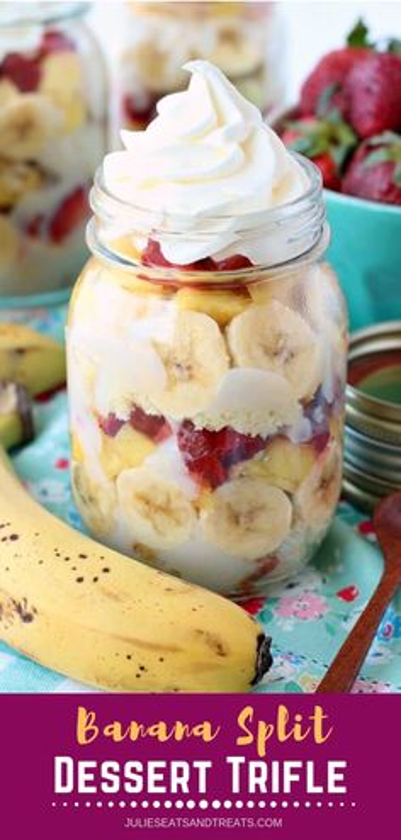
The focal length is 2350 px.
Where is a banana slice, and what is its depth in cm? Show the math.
Pixel: (191, 365)
Endpoints: (179, 418), (201, 313)
Size in pixels = √((201 - 179)² + (418 - 313)²) = 107 px
Physical size ≈ 3.2 cm
Depth = focal length × physical size / size in pixels = 2350 × 3.2 / 107 = 70.3 cm
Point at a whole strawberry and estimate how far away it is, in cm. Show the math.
Pixel: (321, 145)
Endpoints: (291, 121), (342, 165)
Size in pixels = √((342 - 291)² + (165 - 121)²) = 67 px
Physical size ≈ 2.4 cm
Depth = focal length × physical size / size in pixels = 2350 × 2.4 / 67 = 84.2 cm
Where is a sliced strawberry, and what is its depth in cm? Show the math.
Pixel: (214, 452)
Endpoints: (182, 452), (264, 448)
Size in pixels = √((264 - 182)² + (452 - 448)²) = 82 px
Physical size ≈ 2.5 cm
Depth = focal length × physical size / size in pixels = 2350 × 2.5 / 82 = 71.6 cm
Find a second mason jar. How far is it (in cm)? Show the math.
Pixel: (208, 397)
Endpoints: (204, 221), (214, 588)
Size in pixels = √((214 - 204)² + (588 - 221)²) = 367 px
Physical size ≈ 11.1 cm
Depth = focal length × physical size / size in pixels = 2350 × 11.1 / 367 = 71.1 cm
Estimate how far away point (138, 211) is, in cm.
69.4
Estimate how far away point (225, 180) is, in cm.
69.7
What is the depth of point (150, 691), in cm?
67.8
